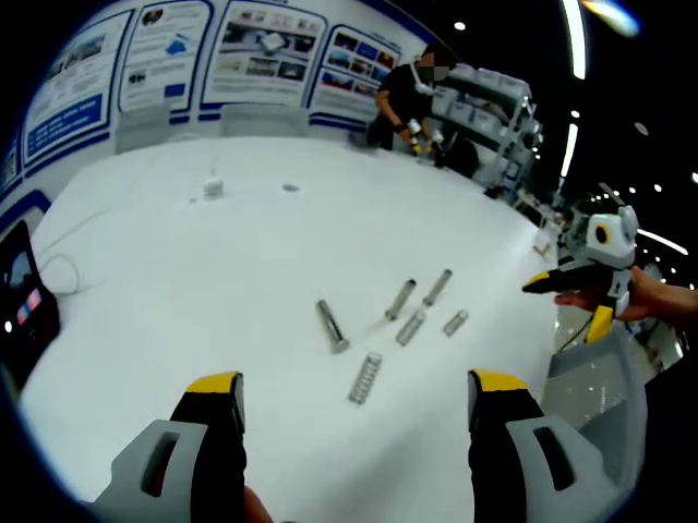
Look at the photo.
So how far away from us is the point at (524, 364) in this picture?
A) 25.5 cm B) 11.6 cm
A
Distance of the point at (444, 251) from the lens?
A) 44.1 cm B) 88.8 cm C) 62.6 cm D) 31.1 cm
A
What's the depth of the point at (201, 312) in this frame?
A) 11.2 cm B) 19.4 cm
B
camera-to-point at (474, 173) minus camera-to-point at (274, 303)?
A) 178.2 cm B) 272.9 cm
A
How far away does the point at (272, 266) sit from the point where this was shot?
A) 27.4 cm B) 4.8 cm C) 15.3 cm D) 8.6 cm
A
